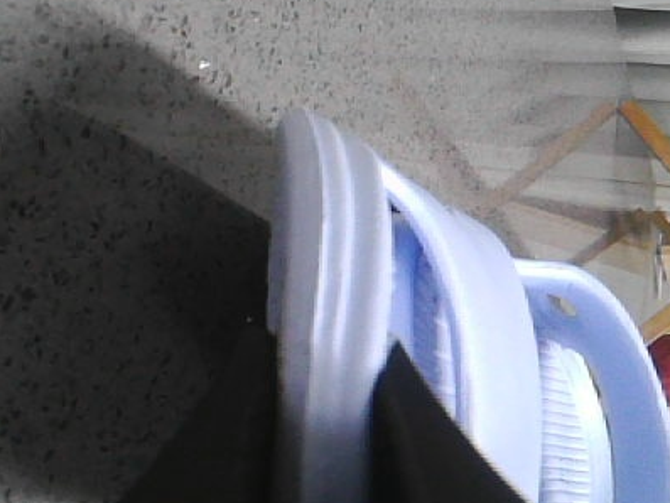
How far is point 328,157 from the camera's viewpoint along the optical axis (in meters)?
0.11

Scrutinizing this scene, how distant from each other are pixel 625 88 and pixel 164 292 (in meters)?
0.79

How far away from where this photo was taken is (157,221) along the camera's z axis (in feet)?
0.65

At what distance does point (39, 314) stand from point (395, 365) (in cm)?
9.3

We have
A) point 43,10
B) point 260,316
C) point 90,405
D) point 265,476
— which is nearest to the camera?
point 265,476

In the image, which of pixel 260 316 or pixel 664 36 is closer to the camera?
pixel 260 316

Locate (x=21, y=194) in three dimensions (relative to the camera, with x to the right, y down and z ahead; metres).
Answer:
(-0.060, -0.011, 0.159)

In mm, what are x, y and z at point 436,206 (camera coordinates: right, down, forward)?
(18, -8, 147)

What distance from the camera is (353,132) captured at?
290mm

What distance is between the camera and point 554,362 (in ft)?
0.79

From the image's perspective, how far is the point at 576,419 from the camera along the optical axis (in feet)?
0.77

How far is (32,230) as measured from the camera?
0.16m

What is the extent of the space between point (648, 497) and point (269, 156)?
13.7 cm

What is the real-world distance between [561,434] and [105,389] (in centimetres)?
12.0

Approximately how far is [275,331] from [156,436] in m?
0.11

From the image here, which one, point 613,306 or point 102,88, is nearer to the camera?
point 102,88

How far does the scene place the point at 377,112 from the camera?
307 millimetres

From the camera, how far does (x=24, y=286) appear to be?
164 millimetres

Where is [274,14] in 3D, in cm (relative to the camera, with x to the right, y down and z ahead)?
(-1.7, -6.7, 23.0)

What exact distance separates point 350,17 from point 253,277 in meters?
0.10

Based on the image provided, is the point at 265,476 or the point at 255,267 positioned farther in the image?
the point at 255,267

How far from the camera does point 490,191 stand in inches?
18.20

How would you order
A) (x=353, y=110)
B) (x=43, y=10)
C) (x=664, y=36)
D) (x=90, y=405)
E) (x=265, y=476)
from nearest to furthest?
(x=265, y=476) → (x=43, y=10) → (x=90, y=405) → (x=353, y=110) → (x=664, y=36)
